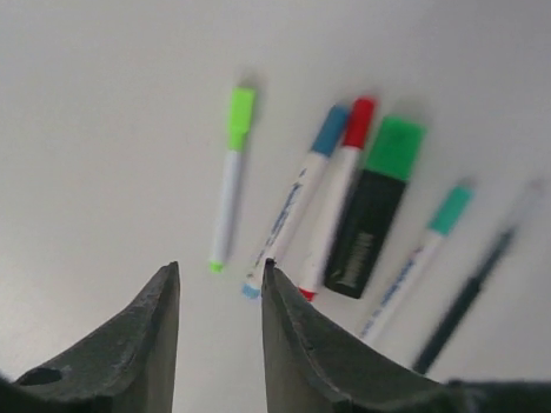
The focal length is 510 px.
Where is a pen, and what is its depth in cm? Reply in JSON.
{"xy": [241, 105], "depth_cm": 29.3}
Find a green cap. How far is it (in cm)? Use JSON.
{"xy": [390, 161], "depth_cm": 28.5}
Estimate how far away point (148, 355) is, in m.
0.083
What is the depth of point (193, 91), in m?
0.301
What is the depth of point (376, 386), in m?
0.068
